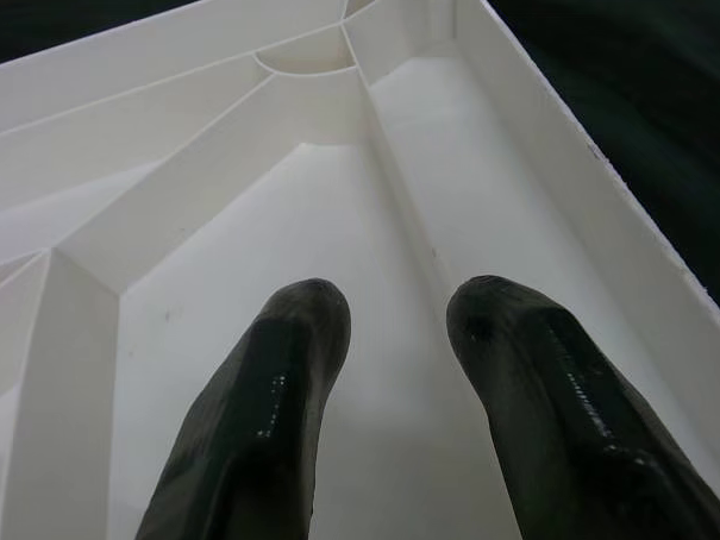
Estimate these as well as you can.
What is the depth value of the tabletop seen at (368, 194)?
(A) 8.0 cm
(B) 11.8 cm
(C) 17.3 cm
C
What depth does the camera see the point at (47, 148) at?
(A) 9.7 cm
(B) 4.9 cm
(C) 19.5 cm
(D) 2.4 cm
C
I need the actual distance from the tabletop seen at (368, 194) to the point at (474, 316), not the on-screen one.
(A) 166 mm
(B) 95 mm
B
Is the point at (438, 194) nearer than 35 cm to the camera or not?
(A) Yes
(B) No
A
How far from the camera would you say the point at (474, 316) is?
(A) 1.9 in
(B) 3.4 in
B
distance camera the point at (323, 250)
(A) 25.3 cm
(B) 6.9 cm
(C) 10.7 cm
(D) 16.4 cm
D
